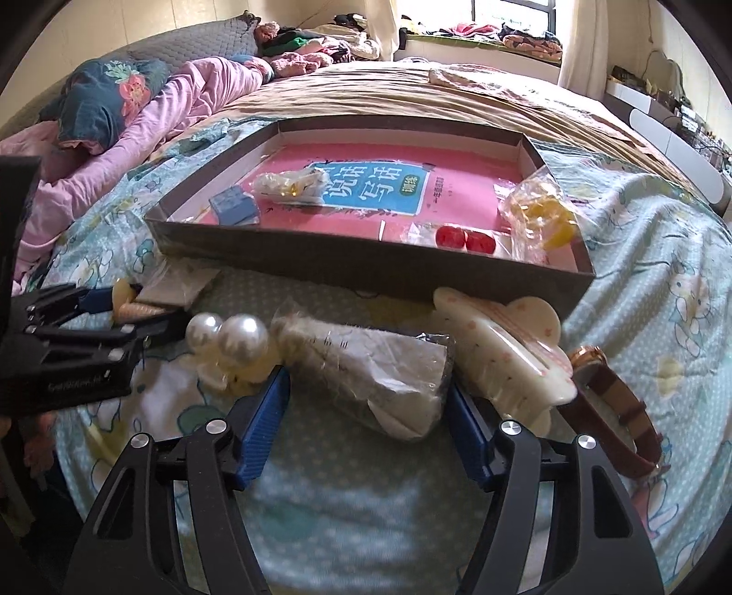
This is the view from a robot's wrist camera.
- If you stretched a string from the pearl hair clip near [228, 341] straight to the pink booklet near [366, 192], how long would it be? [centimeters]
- approx. 16.1 centimeters
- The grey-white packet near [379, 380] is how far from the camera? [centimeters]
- approx. 9.3 centimeters
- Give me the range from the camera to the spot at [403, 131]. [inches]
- approx. 10.6 inches
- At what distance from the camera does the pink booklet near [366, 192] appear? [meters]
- approx. 0.213 meters
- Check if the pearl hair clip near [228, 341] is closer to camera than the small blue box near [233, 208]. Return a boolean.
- true
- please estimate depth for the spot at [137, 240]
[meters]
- approx. 0.216 meters
